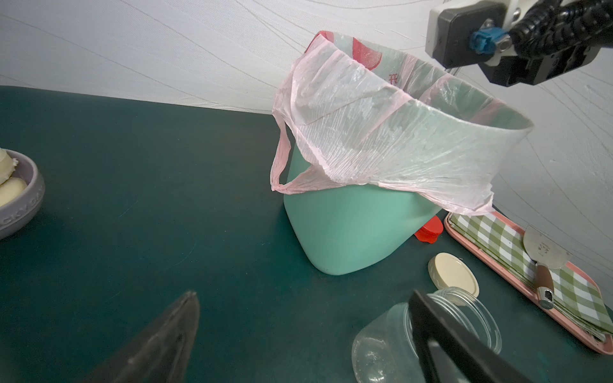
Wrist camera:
From the camera, the point at <432, 77> is more distant than the point at <488, 103> by 2 in.
Measured from the camera, the pink bag at <364, 139> is 7 in away.
From the camera's viewpoint, the closer of the point at <357, 362> and the point at <90, 16> is the point at <357, 362>.
Depth comparison of the point at <203, 341> and the point at <381, 273>: the farther is the point at <381, 273>.
Seen from the camera, the point at <490, 224> lies at a depth of 21 in.
Taking depth into account, the point at <432, 77> and the pink bag at <364, 139> are 9 in apart.
Between the point at <90, 16> and the point at <488, 103>, the distance is 25 in.
